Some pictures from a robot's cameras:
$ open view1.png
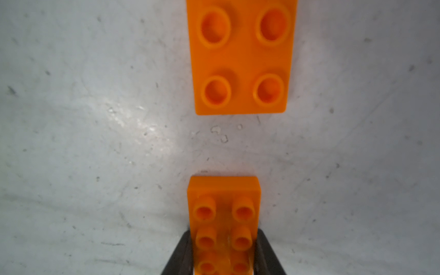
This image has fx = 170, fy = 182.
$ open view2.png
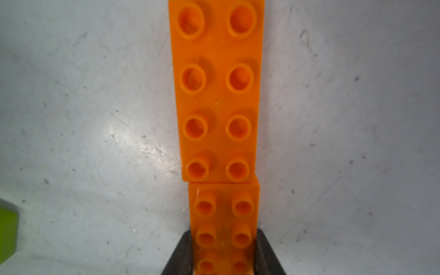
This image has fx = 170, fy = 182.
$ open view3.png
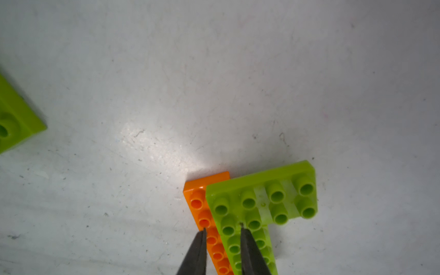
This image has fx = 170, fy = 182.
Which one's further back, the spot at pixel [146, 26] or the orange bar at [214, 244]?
orange bar at [214, 244]
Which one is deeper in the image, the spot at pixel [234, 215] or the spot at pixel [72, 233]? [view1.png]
spot at pixel [72, 233]
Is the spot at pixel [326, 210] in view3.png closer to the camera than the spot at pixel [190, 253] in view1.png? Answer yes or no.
no
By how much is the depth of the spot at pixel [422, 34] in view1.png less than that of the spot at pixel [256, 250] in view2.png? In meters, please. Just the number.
0.023
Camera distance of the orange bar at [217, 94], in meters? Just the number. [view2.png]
0.064
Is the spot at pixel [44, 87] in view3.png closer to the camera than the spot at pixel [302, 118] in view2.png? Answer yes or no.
no
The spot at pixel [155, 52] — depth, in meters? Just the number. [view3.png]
0.091
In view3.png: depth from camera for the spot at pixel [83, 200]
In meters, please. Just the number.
0.123
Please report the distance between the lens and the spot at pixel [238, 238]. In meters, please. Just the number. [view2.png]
0.080
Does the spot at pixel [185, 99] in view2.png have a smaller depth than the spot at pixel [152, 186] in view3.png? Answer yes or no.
yes
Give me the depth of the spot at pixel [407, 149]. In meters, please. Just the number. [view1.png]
0.073
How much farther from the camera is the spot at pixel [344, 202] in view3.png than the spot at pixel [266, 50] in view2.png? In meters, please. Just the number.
0.057
